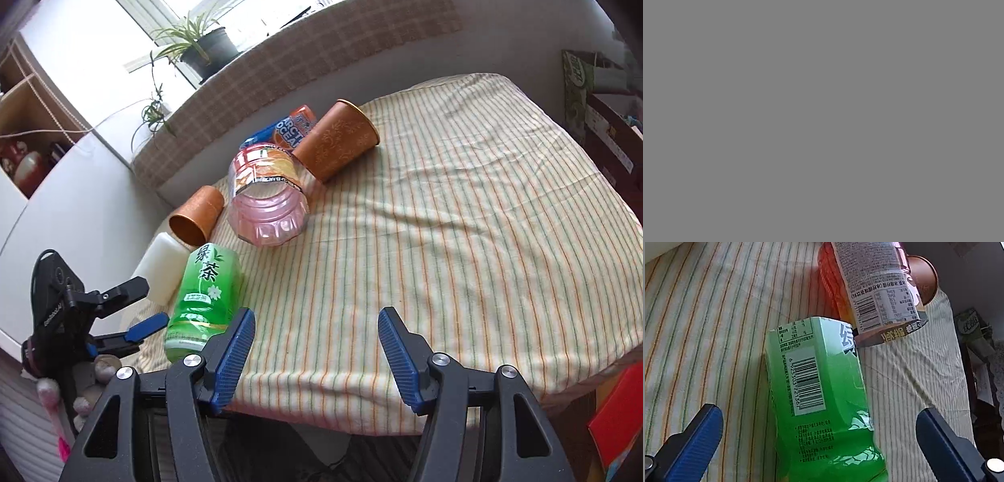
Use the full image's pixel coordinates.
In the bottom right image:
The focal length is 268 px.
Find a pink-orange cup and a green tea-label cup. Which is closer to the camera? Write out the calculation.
Pink-orange cup: pixel (923, 279), depth ≈ 29.8 cm
Green tea-label cup: pixel (825, 422), depth ≈ 12.7 cm
Compare the depths: 12.7 < 29.8
Closer to the camera: green tea-label cup
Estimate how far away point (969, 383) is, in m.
0.683
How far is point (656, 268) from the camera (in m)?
0.147
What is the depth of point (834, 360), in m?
0.143
